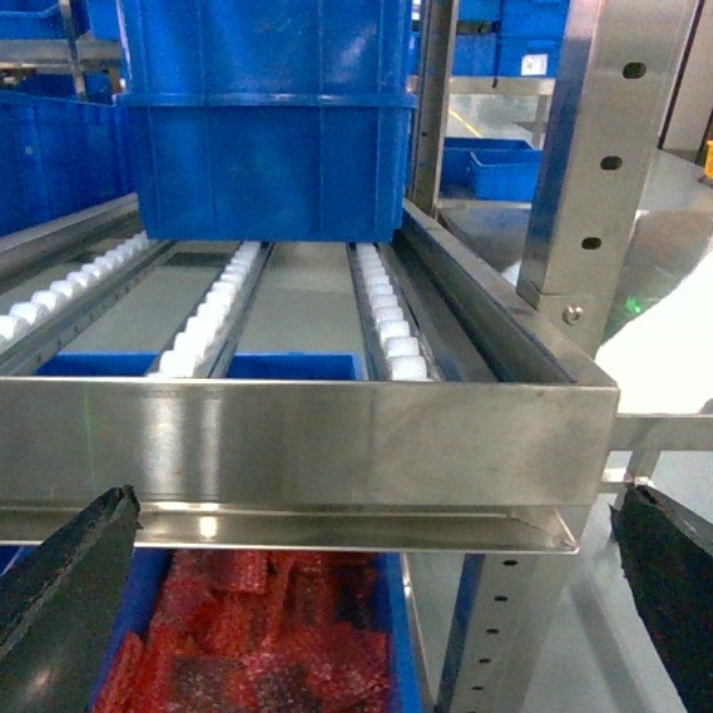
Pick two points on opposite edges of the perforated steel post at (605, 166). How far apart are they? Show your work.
True size ≈ 6.1 cm
Opposite edges: (545, 149), (647, 179)
Apparent size = sqrt((647 - 545)^2 + (179 - 149)^2) = 106 px
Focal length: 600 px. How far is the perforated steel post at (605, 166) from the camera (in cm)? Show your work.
Depth = focal length * true size / apparent size = 600 * 6.1 / 106 = 34.5 cm
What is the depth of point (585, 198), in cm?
35.8
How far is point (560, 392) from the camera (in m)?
0.280
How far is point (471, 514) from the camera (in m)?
0.313
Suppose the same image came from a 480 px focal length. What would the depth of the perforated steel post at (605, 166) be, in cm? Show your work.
Depth = focal length * true size / apparent size = 480 * 6.1 / 106 = 27.6 cm
